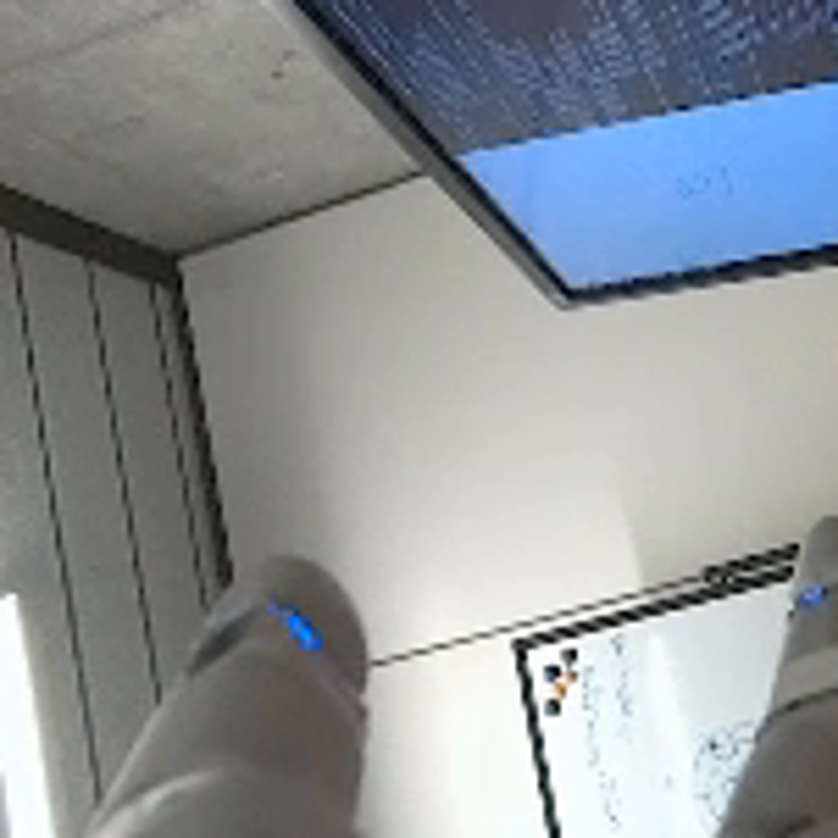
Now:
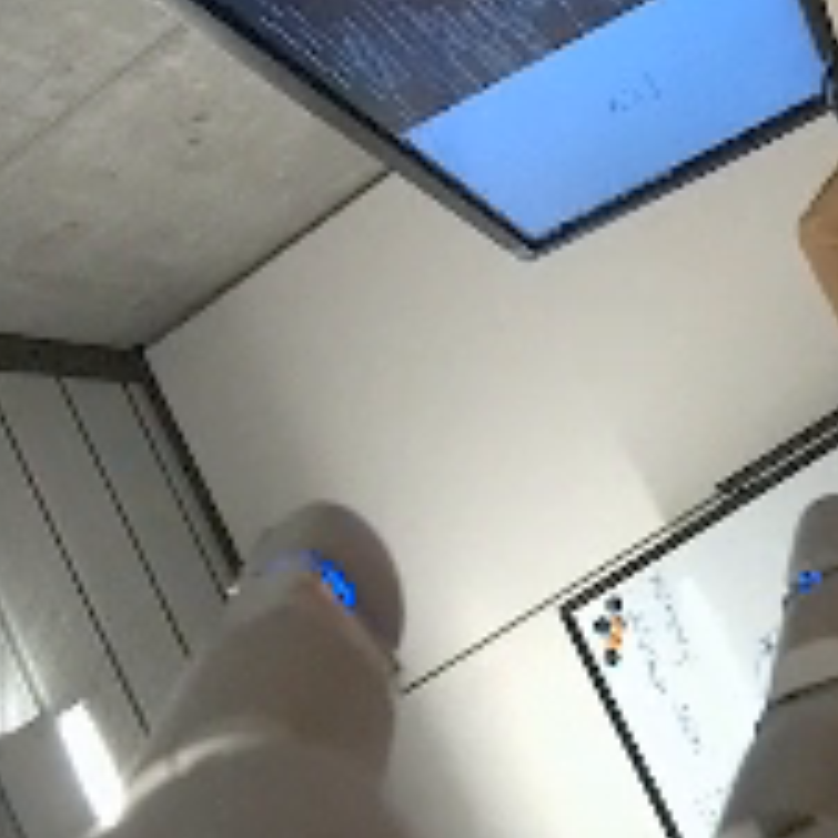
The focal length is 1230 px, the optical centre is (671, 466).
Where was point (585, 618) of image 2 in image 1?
[537, 660]
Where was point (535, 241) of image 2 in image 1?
[575, 292]
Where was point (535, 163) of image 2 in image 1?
[592, 218]
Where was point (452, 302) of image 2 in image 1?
[490, 309]
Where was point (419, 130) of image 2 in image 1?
[477, 156]
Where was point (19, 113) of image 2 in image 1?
[110, 0]
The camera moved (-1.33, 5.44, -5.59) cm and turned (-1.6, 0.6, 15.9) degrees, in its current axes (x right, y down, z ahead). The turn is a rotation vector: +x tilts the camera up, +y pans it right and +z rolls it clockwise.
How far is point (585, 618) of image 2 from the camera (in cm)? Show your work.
Match in image 1: (537, 660)
Lens distortion: small, but non-square pixels can throw off triangulation
Estimated depth ≈ 218.4 cm
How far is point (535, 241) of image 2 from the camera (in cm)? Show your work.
Match in image 1: (575, 292)
Lens distortion: small, but non-square pixels can throw off triangulation
Estimated depth ≈ 123.2 cm
